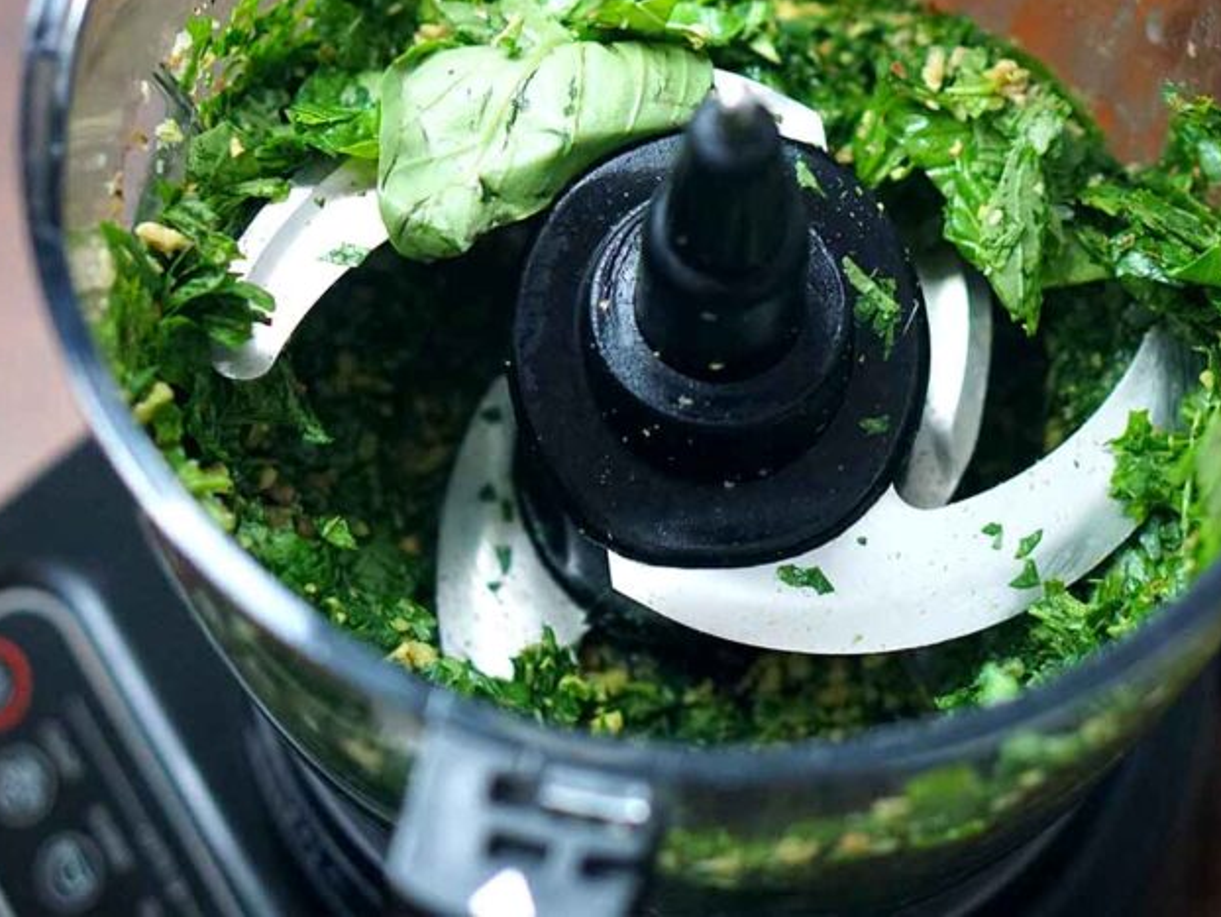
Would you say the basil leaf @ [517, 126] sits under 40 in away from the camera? yes
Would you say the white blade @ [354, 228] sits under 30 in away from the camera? yes
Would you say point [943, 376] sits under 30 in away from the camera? yes
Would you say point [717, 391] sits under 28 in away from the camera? yes
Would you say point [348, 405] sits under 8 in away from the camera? no
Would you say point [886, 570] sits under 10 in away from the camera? no
